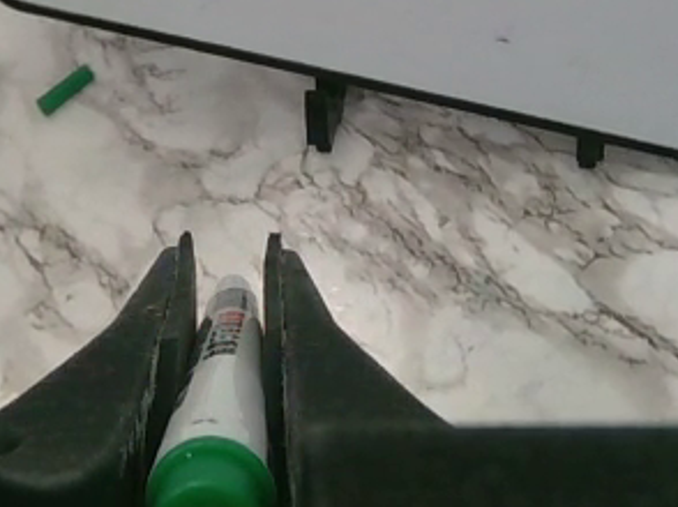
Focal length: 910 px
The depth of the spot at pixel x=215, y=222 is 509 mm.
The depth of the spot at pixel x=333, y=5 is 434 mm.
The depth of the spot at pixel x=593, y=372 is 436 mm.
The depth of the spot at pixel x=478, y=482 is 35 mm.
